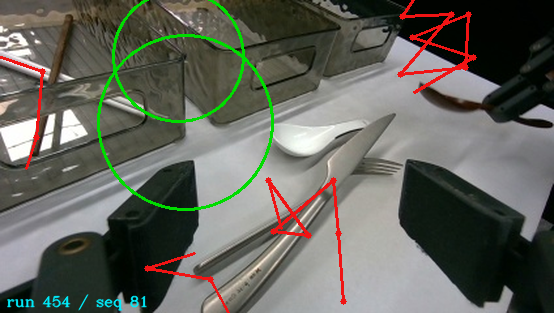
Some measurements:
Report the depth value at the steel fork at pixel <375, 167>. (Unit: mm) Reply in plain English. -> Relative to the camera, the steel fork at pixel <375, 167> sits at a depth of 267 mm.
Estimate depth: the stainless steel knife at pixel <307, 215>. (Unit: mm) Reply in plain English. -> The stainless steel knife at pixel <307, 215> lies at roughly 197 mm from the camera.
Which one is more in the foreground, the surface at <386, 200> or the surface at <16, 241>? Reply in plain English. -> Looking at the surface at <386, 200> and the surface at <16, 241>, what sits nearer the lens is the surface at <16, 241>.
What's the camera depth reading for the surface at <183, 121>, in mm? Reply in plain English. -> The depth of the surface at <183, 121> is 234 mm.
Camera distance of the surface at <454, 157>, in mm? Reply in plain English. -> The camera depth at the surface at <454, 157> is 305 mm.
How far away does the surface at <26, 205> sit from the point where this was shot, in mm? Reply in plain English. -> The surface at <26, 205> lies at roughly 179 mm from the camera.
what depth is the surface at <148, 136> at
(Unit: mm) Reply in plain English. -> From the lens, the surface at <148, 136> is about 216 mm away.
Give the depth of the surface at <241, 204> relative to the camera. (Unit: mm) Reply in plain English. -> The camera sees the surface at <241, 204> at a depth of 212 mm.
